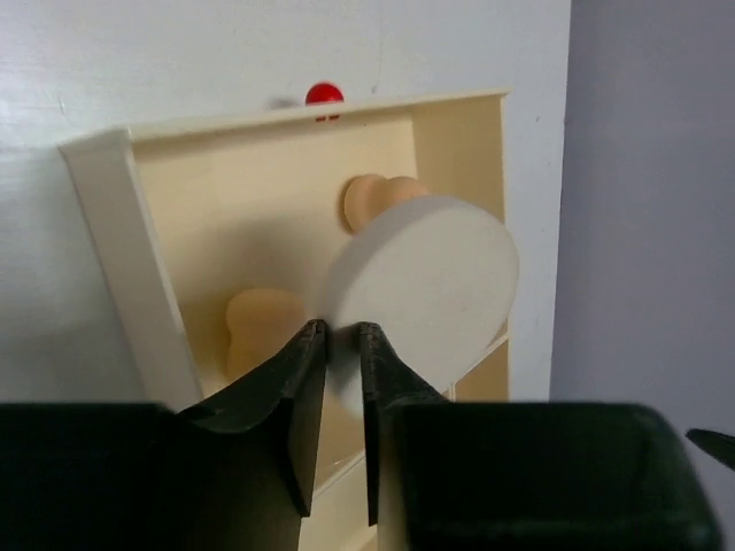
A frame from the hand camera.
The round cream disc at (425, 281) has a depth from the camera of 16 centimeters.
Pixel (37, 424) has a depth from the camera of 3 centimeters.
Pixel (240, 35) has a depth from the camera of 22 centimeters.
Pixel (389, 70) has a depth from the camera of 30 centimeters.
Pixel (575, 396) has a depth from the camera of 65 centimeters.
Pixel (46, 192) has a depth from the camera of 17 centimeters.
